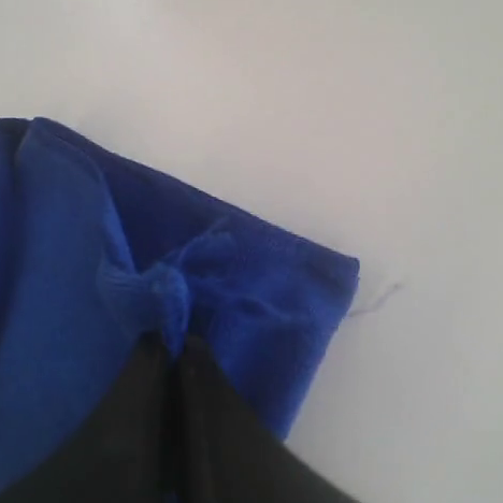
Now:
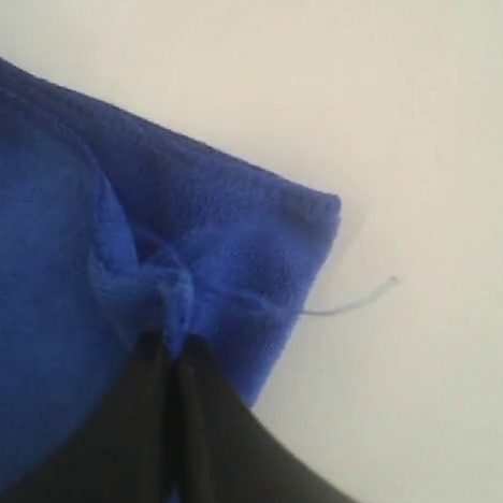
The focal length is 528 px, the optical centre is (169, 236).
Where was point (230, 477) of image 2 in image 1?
on the gripper
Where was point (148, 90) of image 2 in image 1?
[239, 178]
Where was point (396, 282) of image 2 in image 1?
[438, 343]
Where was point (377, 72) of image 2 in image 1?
[425, 179]
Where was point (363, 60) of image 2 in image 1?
[414, 169]
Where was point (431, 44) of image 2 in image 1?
[468, 161]
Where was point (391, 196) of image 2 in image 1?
[435, 275]
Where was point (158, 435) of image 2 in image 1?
on the gripper
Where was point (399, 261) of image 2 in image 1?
[440, 327]
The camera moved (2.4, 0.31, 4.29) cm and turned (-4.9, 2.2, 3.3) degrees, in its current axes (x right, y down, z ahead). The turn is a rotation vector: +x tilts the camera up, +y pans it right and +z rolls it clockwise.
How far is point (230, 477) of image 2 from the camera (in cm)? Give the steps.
Same point in image 1: it moves with the camera, so can't triangulate
Depth ~ 6.6 cm
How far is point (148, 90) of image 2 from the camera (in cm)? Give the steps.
Same point in image 1: (239, 178)
Lens distortion: small
With the camera's turn undone = (239, 178) rotated by (4.9, -2.2, -3.3) degrees = (214, 129)
Shift in x = 214 - 148 = 66 px
Pixels from centre = 214 - 169 = 45 px
Depth = (focal length * move right - pixels from centre * move ahead) / shift = (528 * 2.4 - 45 * 4.29) / 66 = (1267.2 - 193.05) / 66 = 1074.15 / 66 = 16.3 cm
